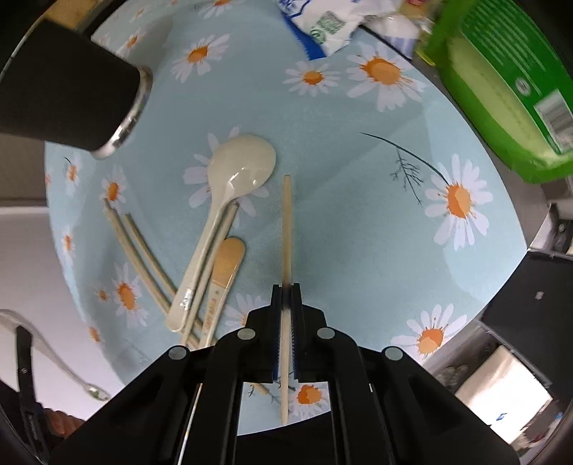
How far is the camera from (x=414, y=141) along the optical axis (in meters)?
0.114

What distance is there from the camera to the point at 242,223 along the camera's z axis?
0.460 ft

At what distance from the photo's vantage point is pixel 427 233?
11.7cm

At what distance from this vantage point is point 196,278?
0.466 ft

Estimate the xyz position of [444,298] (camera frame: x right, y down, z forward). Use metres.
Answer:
(0.109, 0.041, 0.116)

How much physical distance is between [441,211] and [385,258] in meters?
0.050

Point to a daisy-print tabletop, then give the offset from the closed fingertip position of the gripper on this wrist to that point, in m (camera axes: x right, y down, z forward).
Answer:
[358,229], offset (0.043, -0.041, -0.003)

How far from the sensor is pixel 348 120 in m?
0.122

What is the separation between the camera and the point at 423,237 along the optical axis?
0.118 metres

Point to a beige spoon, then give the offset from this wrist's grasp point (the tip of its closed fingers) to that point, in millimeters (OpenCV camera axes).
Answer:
[240, 164], offset (-27, -80, -5)

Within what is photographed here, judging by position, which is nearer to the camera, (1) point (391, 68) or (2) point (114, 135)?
(1) point (391, 68)

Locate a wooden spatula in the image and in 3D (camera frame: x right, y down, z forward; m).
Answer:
[225,268], at (-0.037, 0.020, 0.136)

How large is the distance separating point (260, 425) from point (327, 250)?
18.0 centimetres

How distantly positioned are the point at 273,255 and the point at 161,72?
0.214 metres

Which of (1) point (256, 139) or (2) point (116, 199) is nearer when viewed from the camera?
(1) point (256, 139)

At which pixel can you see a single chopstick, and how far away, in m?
(286,229), 0.133 m

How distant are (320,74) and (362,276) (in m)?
0.141

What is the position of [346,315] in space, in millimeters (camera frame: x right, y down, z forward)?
(40, 50, 131)

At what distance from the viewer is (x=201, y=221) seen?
14.6 centimetres

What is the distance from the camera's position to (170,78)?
147 millimetres
